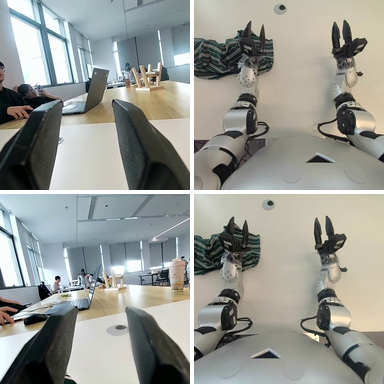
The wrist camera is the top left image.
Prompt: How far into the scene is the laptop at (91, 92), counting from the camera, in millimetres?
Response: Maybe 736 millimetres.

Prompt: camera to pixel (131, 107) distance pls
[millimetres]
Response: It's 78 millimetres away.

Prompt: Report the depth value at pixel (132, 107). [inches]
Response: Maybe 3.1 inches.

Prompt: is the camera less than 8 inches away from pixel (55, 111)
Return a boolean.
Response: True

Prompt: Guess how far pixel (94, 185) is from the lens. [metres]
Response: Estimated at 0.181 metres.

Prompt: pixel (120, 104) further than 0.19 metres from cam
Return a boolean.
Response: False

